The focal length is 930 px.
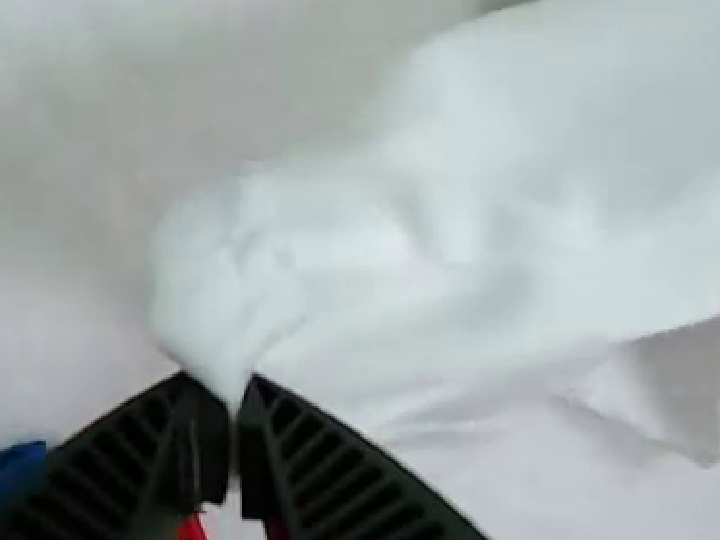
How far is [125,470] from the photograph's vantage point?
0.361 feet

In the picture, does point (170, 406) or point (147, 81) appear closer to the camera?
point (170, 406)

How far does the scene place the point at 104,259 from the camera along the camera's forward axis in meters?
0.220

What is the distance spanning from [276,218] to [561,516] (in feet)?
0.455

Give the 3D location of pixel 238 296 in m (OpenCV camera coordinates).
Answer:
(-0.018, 0.004, 0.137)

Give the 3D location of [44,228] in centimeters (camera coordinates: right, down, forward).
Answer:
(-7.5, -1.0, 21.8)

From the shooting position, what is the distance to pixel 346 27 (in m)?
0.203

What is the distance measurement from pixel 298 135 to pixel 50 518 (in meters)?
0.127

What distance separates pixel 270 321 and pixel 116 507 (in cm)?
4.4

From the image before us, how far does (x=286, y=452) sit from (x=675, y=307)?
0.251ft

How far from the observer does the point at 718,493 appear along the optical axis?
0.783 ft

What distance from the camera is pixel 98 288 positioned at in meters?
0.223

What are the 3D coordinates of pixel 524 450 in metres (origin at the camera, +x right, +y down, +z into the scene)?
(0.040, 0.044, 0.236)

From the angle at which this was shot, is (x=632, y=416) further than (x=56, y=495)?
Yes

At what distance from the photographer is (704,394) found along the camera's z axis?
0.685 feet

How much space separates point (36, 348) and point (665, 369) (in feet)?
0.486

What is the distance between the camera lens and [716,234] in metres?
0.159

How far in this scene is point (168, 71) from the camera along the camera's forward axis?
206 mm

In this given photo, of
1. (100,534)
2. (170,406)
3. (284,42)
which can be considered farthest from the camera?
(284,42)

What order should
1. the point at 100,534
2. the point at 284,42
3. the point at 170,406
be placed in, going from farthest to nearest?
1. the point at 284,42
2. the point at 170,406
3. the point at 100,534

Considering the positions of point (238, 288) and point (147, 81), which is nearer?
point (238, 288)

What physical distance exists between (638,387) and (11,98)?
15.7cm

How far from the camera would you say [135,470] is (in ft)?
0.359
